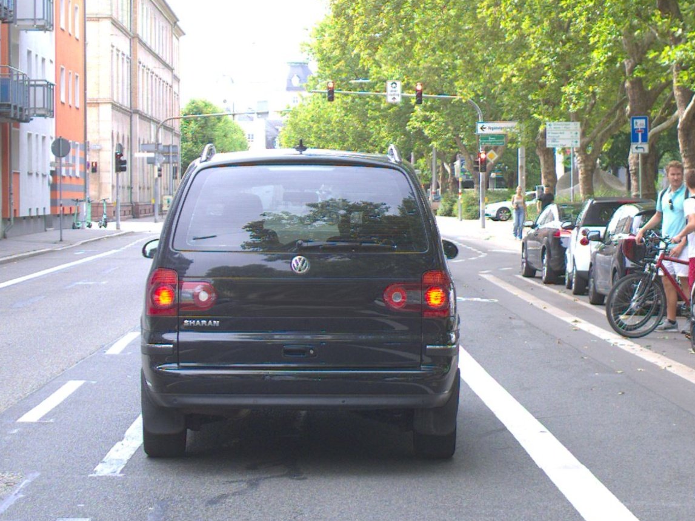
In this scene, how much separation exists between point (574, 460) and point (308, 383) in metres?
2.00

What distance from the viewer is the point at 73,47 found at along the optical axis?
76.1 m

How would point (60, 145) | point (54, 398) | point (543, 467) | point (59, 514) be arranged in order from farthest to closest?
point (60, 145) → point (54, 398) → point (543, 467) → point (59, 514)

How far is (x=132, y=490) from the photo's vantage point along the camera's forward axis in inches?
416

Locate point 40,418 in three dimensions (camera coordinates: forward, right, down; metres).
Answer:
(13.60, -2.01, 1.03)

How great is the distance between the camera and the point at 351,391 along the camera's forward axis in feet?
34.4

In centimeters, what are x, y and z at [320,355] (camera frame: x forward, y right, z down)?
(1047, -13, 47)

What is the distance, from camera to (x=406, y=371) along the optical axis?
10.6 m

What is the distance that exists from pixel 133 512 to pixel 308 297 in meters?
1.50

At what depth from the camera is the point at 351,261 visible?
1058cm

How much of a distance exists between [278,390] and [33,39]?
56.9 m

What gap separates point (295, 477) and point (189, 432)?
61 centimetres

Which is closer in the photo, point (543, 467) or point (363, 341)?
point (363, 341)

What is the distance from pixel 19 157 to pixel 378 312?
53788 mm

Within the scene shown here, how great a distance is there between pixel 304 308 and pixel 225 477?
107 cm

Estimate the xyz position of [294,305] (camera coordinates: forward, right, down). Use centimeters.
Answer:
(1057, -27, 23)

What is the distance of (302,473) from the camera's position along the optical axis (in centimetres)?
1115

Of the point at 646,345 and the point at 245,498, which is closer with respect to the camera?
the point at 245,498

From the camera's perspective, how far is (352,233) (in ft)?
34.9

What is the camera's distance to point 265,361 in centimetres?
1055

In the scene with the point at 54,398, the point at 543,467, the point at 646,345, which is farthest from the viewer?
the point at 646,345

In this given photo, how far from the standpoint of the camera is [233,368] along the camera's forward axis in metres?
10.6

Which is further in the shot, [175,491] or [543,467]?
[543,467]
